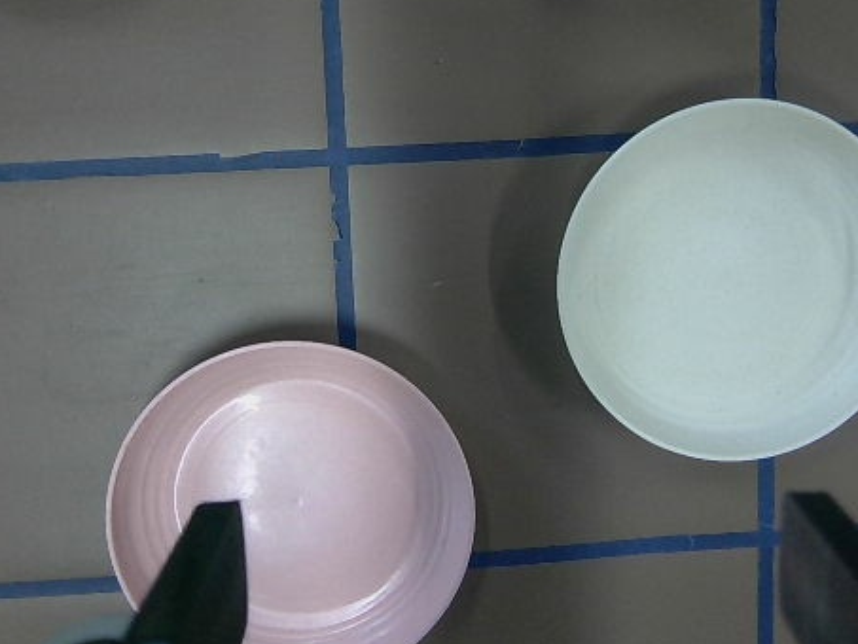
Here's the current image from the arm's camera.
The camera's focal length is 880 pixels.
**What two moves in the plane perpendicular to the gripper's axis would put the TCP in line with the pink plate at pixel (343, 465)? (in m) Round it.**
0.07 m to the left and 0.13 m down

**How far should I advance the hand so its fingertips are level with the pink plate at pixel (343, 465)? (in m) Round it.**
0.34 m

